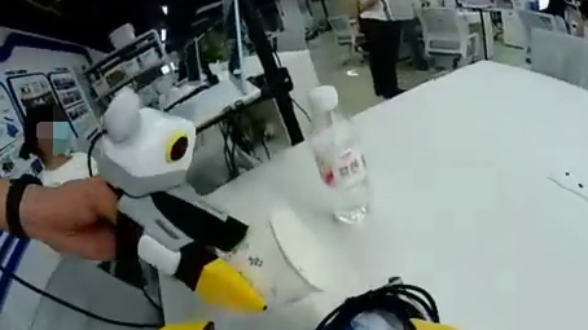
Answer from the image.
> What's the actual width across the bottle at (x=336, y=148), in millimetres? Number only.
51
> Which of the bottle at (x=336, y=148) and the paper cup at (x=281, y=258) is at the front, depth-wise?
paper cup
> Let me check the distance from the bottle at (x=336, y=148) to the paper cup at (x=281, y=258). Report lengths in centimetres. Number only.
15.6
